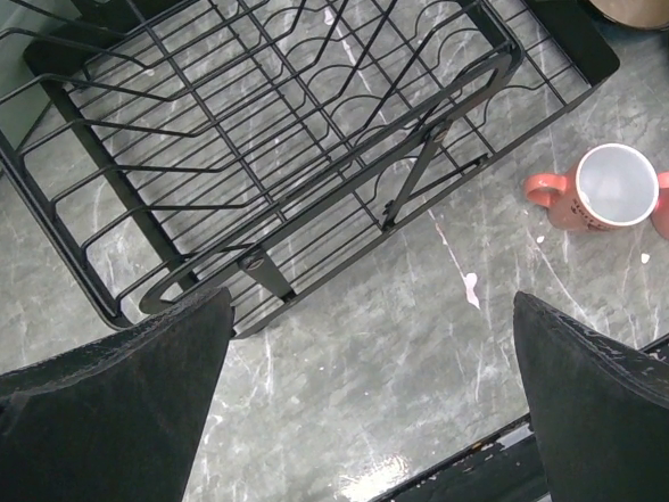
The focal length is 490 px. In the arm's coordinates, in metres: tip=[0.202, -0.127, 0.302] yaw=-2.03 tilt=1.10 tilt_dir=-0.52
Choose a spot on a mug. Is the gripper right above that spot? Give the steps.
Mug: at (617, 202)
Spot straight below the gripper: (342, 333)
Error right in the image ≈ 0.238 m
Error up in the image ≈ 0.118 m
Image right, in the arm's axes = (cos(yaw), sin(yaw)) = (cos(-2.03), sin(-2.03)) = (-0.443, -0.896)
Image up, in the arm's axes = (-sin(yaw), cos(yaw)) = (0.896, -0.443)
Move = error right × image right + error up × image up = 0.238 × (-0.443, -0.896) + 0.118 × (0.896, -0.443) = (0.000, -0.266) m
Target = tip + move = (0.202, -0.127) + (0.000, -0.266) = (0.202, -0.393) m
Length of the move = √(0.000² + (-0.266)²) = 0.266 m
Lined up (within 0.02 m)? 0.266 ≥ 0.02, so no
